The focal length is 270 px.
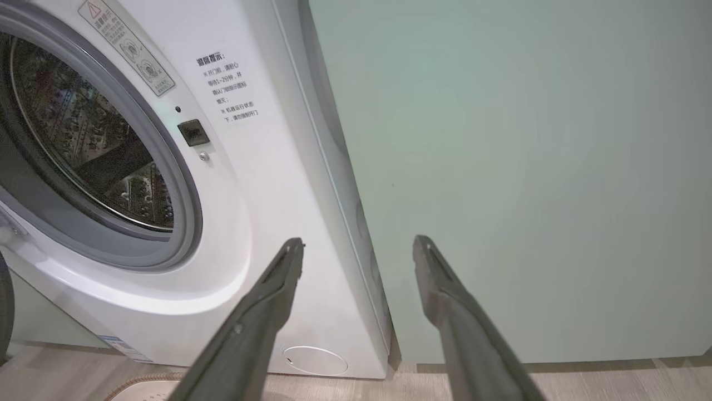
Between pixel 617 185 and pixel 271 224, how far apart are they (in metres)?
0.305

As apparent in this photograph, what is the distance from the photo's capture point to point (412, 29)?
0.169 metres

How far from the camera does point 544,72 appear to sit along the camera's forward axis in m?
0.174

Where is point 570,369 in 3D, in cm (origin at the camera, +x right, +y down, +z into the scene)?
(35.9, 27.8, 44.0)

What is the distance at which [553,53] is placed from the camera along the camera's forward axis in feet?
0.548

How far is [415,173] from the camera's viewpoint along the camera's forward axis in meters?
0.228

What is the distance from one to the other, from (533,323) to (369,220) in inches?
9.93

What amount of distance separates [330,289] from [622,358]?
0.417 meters

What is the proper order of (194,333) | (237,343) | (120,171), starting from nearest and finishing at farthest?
(237,343), (194,333), (120,171)

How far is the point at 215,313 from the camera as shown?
40.2cm

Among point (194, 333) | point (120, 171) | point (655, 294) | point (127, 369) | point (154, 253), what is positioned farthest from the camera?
point (127, 369)

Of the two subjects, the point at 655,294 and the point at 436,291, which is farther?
the point at 655,294

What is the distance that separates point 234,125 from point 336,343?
13.38 inches

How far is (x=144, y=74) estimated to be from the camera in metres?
0.219

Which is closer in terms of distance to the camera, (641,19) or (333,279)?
(641,19)

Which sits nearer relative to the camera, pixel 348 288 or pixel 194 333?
pixel 348 288

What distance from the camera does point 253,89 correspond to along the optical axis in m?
0.197

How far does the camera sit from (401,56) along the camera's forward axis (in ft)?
0.584

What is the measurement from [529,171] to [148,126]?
33.5 cm

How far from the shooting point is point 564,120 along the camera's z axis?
0.623ft

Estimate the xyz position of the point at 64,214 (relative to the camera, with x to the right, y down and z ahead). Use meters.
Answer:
(-0.441, 0.017, 0.393)

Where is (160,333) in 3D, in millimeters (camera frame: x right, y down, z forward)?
(-353, 236, 483)

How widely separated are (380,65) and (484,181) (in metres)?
0.125
